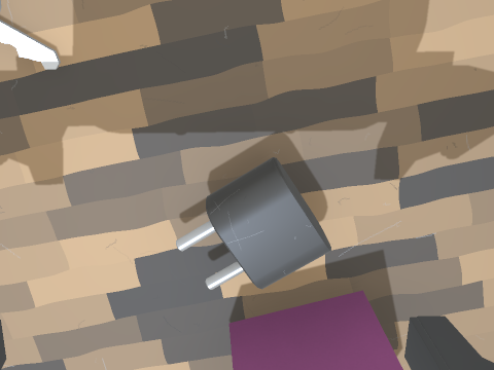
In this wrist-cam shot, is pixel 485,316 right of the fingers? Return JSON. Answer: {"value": true}
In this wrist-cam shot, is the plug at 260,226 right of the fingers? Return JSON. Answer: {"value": true}
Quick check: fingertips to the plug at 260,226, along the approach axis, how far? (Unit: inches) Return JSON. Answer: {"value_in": 1.4}
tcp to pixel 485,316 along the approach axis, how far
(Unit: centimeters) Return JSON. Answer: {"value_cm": 5.9}
